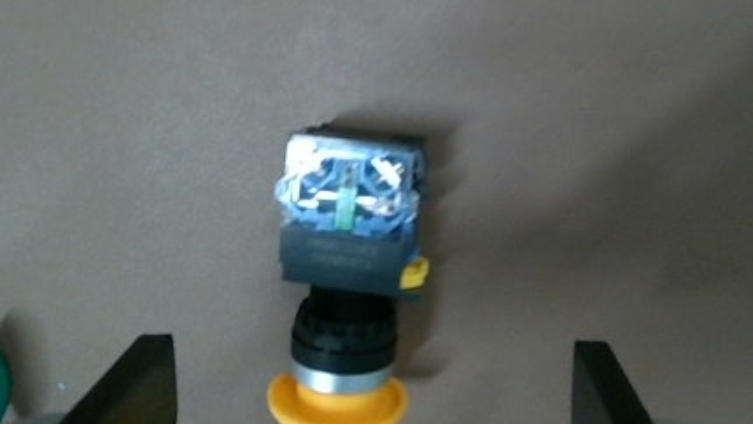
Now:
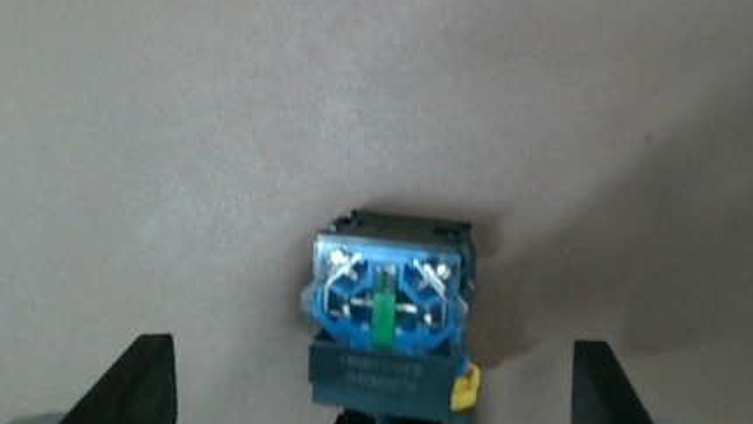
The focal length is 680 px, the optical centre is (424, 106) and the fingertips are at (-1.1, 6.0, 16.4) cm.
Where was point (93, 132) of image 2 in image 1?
[89, 50]
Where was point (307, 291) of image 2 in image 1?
[280, 183]
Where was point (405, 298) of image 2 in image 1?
[365, 191]
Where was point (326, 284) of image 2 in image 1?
[297, 179]
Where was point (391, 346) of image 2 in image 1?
[351, 231]
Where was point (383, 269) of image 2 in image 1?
[346, 165]
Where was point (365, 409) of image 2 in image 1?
[327, 284]
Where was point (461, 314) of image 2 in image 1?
[412, 205]
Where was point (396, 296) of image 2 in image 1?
[357, 189]
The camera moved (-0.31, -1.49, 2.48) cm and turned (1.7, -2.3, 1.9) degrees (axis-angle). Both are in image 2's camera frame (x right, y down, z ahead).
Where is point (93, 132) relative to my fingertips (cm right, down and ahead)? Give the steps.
Same point in image 1: (89, 50)
Lens distortion: small
Corrected for the turn = (89, 50) rotated by (-1.7, 2.3, -1.9) degrees = (122, 82)
Shift in y = 82 − 132 = -50 px
Pixels from centre = 82 − 106 = -24 px
Depth = (focal length × move down − pixels from centre × move ahead) / shift = (680 × (-1.49) − (-24) × 2.48) / (-50) = (-1013.2 − (-59.52)) / (-50) = -953.68 / (-50) = 19.1 cm
Right of the camera = (x − centre x) × depth / focal length = (93 − 424) × 19.1 / 680 = -9.3 cm
Down from the camera = (y − centre y) × depth / focal length = (132 − 106) × 19.1 / 680 = 0.7 cm
From the fingertips = (right, down, depth) − fingertips = (-9.3, 0.7, 19.1) − (-1.1, 6.0, 16.4) = (-8.2, -5.3, 2.7) cm
Between the fingers? no
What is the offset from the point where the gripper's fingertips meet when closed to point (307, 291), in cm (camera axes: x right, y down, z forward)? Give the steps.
Same point in image 1: (280, 183)
Lens distortion: small
Corrected for the turn = (280, 183) rotated by (-1.7, 2.3, -1.9) degrees = (311, 207)
Shift in y = 207 − 291 = -84 px
Pixels from centre = 207 − 106 = 101 px
Depth = (focal length × move down − pixels from centre × move ahead) / shift = (680 × (-1.49) − 101 × 2.48) / (-84) = (-1013.2 − 250.48) / (-84) = -1263.68 / (-84) = 15.0 cm
Right of the camera = (x − centre x) × depth / focal length = (307 − 424) × 15.0 / 680 = -2.6 cm
Down from the camera = (y − centre y) × depth / focal length = (291 − 106) × 15.0 / 680 = 4.1 cm
From the fingertips = (right, down, depth) − fingertips = (-2.6, 4.1, 15.0) − (-1.1, 6.0, 16.4) = (-1.5, -1.9, -1.4) cm
Between the fingers? no
